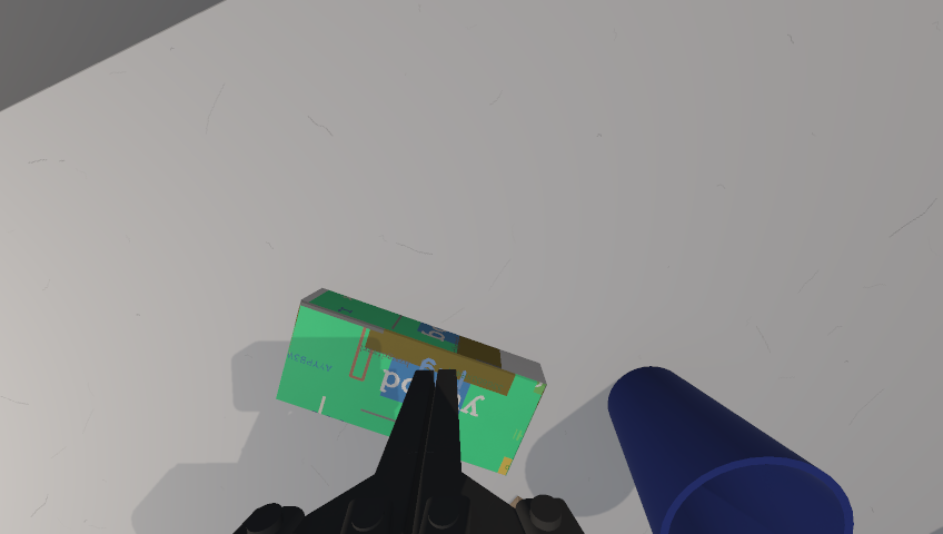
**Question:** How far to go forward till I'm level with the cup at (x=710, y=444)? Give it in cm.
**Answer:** approx. 2.0 cm

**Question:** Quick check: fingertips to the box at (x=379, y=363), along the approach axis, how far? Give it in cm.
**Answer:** approx. 7.4 cm

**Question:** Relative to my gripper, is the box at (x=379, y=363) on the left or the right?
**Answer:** left

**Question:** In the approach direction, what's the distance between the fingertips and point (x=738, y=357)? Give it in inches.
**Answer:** approx. 3.5 in

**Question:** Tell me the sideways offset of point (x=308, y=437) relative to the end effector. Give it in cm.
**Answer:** left: 9.3 cm

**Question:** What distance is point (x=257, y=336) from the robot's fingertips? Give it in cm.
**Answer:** approx. 15.8 cm

